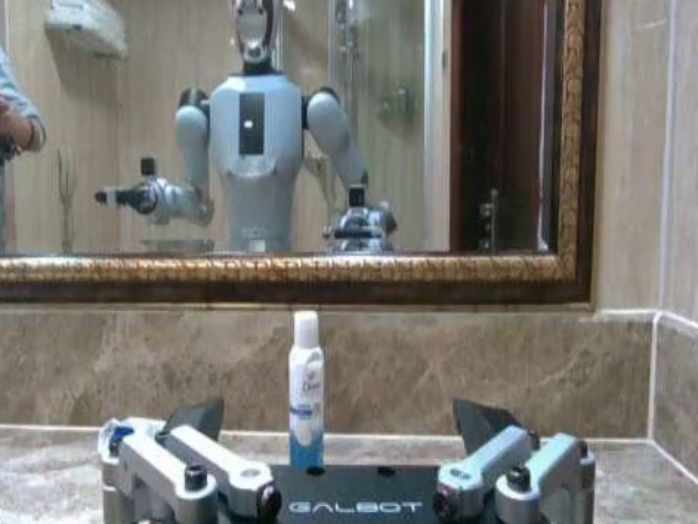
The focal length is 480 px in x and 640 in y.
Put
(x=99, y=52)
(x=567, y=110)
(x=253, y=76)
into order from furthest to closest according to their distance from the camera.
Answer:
(x=99, y=52) → (x=253, y=76) → (x=567, y=110)

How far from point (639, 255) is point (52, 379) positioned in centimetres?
78.0

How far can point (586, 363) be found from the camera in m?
0.63

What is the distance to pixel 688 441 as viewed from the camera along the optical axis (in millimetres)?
565

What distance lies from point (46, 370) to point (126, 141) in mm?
1339

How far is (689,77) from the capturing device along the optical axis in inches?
22.27

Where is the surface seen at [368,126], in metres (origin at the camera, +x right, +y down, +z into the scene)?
(0.068, -0.365, 1.739)

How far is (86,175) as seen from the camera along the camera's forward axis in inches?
67.92

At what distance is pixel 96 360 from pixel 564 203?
0.63 meters

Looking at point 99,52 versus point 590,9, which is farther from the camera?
point 99,52

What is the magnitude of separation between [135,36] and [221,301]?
5.046 feet

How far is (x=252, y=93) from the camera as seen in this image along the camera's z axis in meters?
1.05

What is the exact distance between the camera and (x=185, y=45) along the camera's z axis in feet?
5.92

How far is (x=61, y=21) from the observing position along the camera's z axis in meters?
1.60

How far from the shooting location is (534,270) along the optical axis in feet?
1.99

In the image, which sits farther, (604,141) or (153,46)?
(153,46)

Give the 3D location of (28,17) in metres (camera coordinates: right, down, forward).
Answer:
(-1.064, -0.610, 1.509)

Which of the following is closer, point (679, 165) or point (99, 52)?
point (679, 165)

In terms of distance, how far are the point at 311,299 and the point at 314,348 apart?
0.10 metres

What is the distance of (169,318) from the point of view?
2.066 ft

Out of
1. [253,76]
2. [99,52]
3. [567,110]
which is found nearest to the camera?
[567,110]

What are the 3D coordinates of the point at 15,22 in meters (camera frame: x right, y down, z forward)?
(-1.072, -0.576, 1.458)

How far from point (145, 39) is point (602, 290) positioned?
5.799 ft
